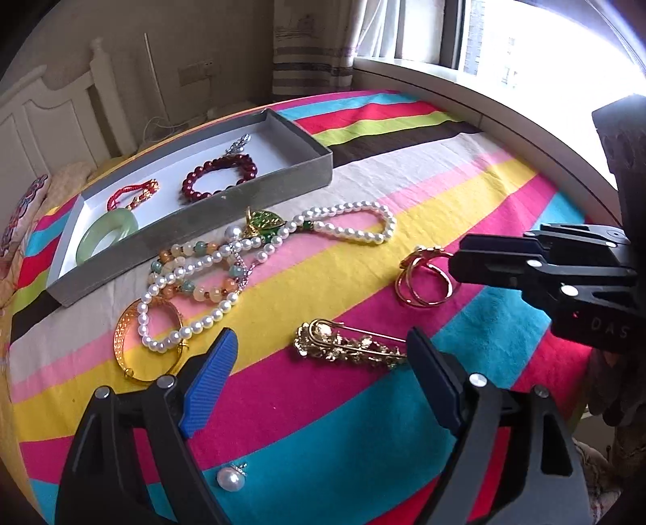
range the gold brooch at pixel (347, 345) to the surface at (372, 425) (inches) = 1.8
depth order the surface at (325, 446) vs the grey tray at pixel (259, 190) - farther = grey tray at pixel (259, 190)
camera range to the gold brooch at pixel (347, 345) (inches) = 5.0
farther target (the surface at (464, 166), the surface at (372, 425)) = surface at (464, 166)
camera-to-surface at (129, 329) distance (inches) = 5.2
